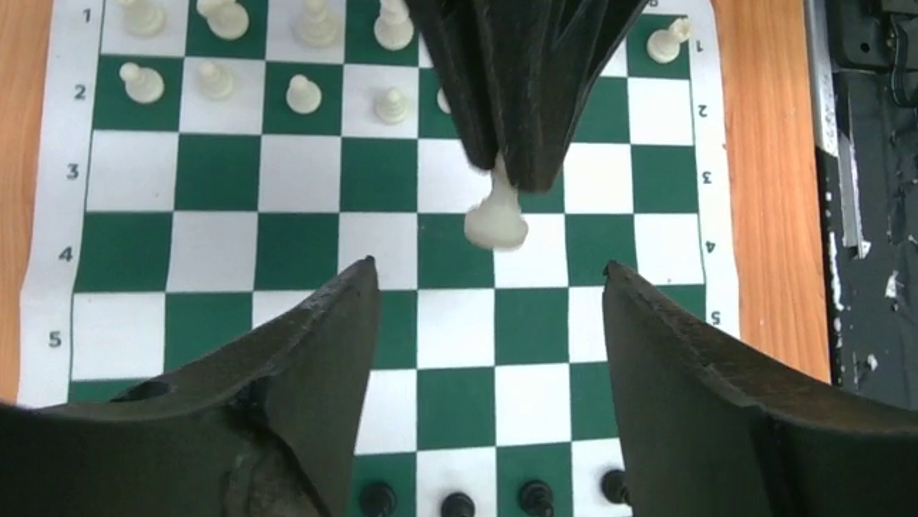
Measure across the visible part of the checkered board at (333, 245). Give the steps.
True size ~ 33.5 cm
Edge pixels: (34, 222), (734, 277)
Size in the image = sqrt((734 - 34)**2 + (277 - 222)**2) = 702 px
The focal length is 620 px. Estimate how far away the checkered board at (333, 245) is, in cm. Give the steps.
Distance from the camera = focal length * true size / size in the image = 620 * 33.5 / 702 = 29.6 cm
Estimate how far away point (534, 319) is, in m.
0.302
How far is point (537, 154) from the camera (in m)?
0.132
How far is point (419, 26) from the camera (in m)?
0.117
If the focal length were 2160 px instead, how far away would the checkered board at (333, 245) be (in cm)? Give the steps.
Distance from the camera = focal length * true size / size in the image = 2160 * 33.5 / 702 = 103.1 cm
